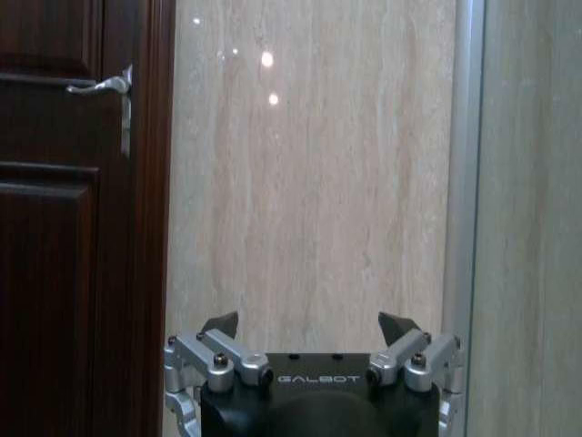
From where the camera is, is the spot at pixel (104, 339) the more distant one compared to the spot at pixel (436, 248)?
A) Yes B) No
A
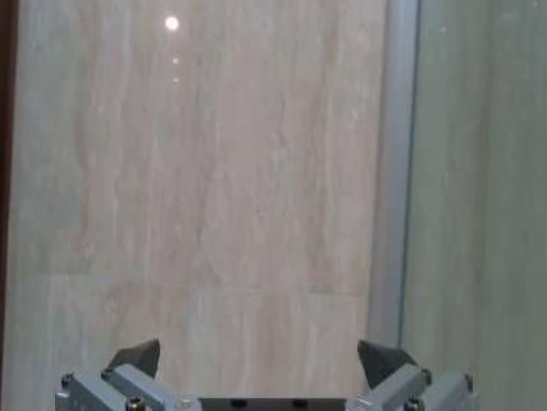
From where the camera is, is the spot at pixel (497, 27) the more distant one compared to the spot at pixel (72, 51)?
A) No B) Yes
B
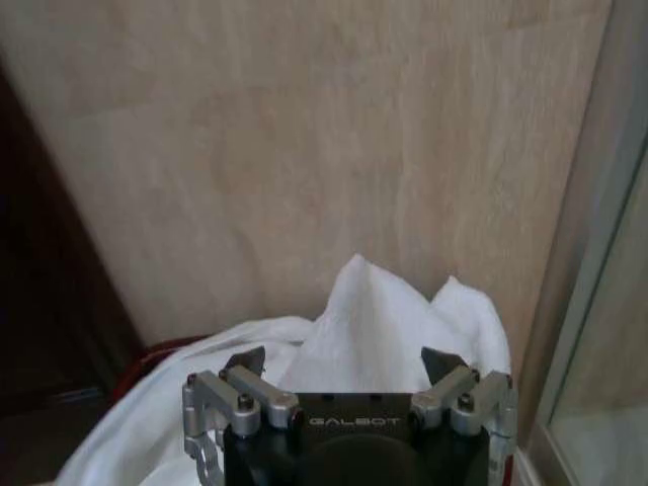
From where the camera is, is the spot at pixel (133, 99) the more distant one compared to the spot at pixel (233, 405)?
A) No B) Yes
B
